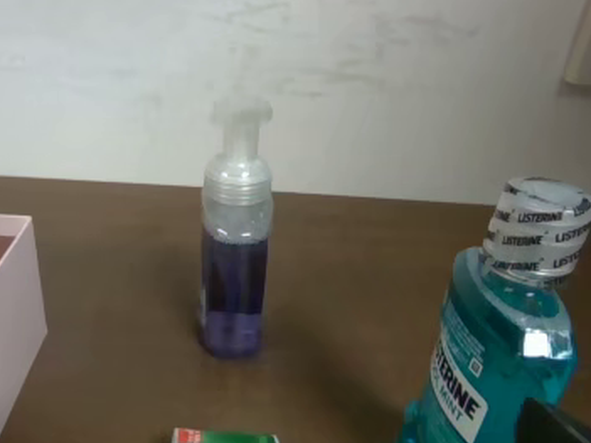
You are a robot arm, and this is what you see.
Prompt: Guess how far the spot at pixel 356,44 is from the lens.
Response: Roughly 58.2cm

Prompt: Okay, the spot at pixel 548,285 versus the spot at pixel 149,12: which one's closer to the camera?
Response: The spot at pixel 548,285

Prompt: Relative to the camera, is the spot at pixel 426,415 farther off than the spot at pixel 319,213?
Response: No

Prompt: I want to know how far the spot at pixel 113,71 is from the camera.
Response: Roughly 56.3cm

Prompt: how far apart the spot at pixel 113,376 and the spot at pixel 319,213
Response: Roughly 31.4cm

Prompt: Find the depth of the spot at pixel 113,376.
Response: Roughly 33.6cm

